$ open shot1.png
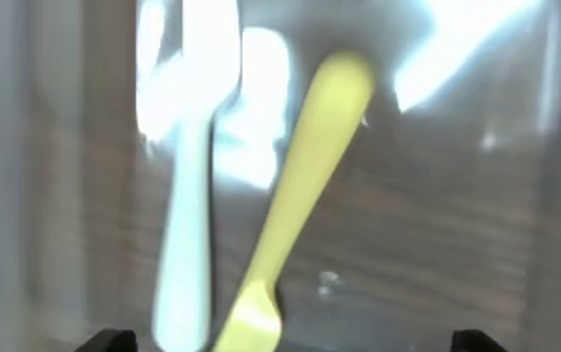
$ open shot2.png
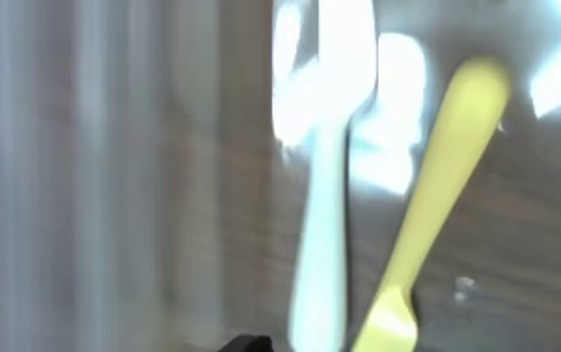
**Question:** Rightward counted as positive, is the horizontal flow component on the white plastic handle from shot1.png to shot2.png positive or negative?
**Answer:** positive

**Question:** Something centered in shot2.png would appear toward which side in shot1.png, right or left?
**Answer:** left

